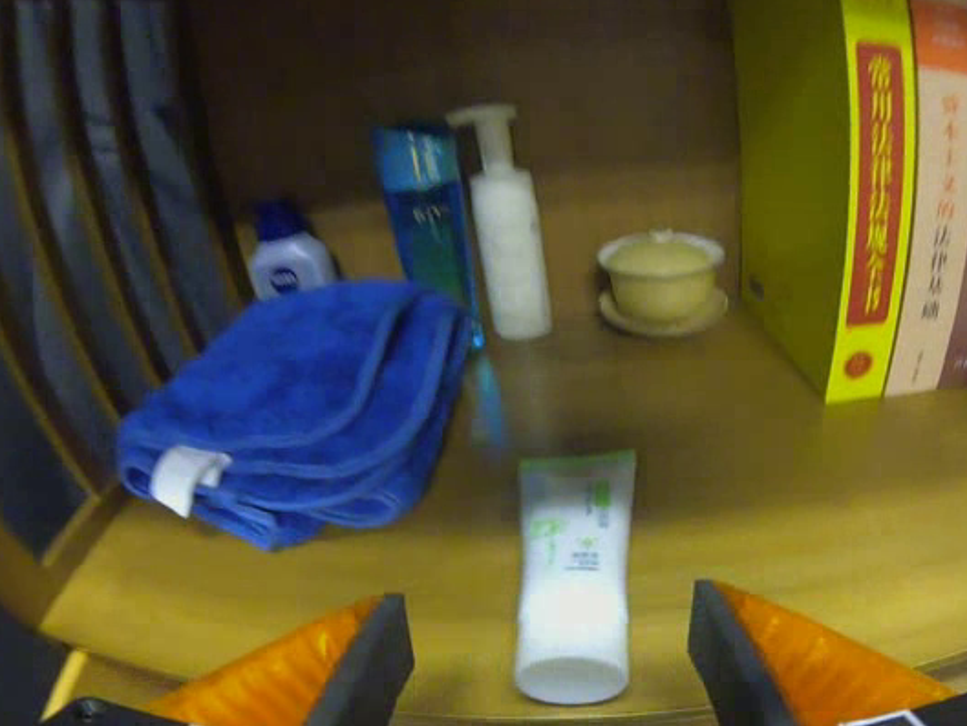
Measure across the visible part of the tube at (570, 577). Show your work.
Real span: about 3.7 cm
Edges: (519, 577), (627, 579)
Apparent span = sqrt((627 - 519)^2 + (579 - 577)^2) = 108 px
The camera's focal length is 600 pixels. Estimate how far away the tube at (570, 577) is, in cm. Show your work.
Depth = focal length * real span / apparent span = 600 * 3.7 / 108 = 20.6 cm
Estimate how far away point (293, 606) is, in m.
0.23
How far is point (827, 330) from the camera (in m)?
0.31
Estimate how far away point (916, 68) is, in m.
0.21
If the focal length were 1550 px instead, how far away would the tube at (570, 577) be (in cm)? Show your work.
Depth = focal length * real span / apparent span = 1550 * 3.7 / 108 = 53.1 cm
